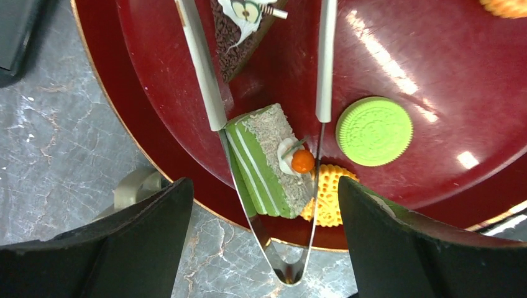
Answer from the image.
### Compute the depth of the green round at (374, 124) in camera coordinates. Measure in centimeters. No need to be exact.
Close to 16 cm.

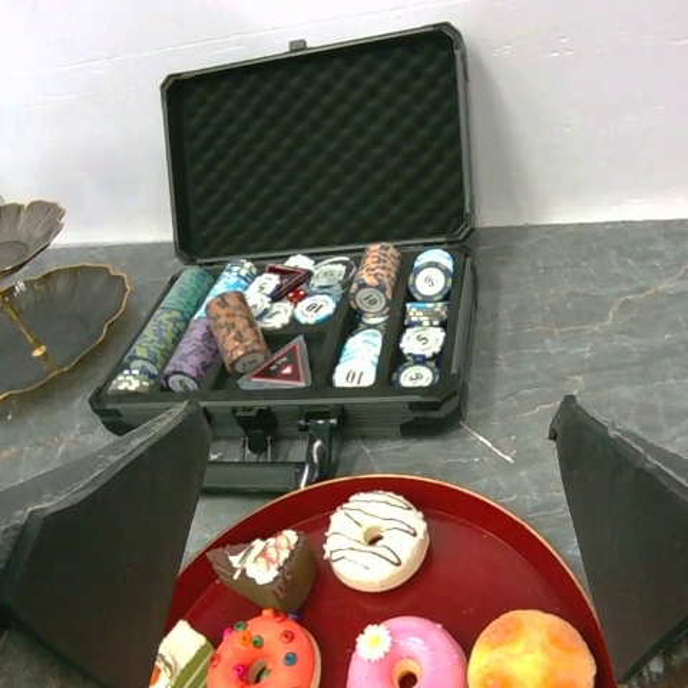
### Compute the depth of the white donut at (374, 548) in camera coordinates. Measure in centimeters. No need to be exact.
Close to 40 cm.

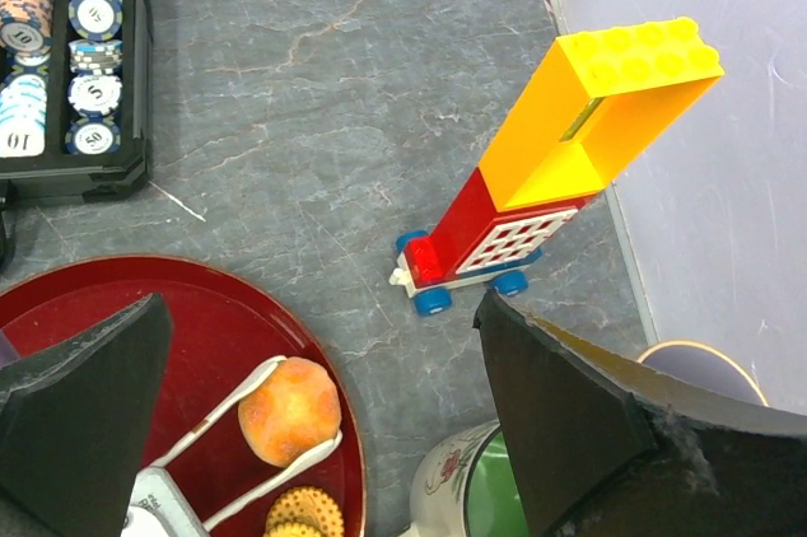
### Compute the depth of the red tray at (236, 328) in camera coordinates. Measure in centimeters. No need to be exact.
Close to 39 cm.

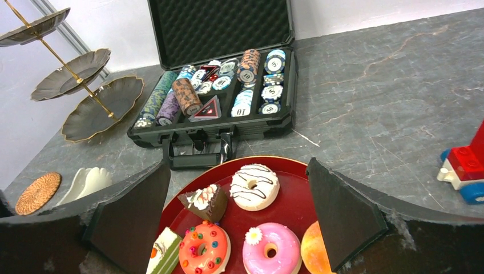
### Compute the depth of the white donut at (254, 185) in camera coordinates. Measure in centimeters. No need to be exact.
Close to 36 cm.

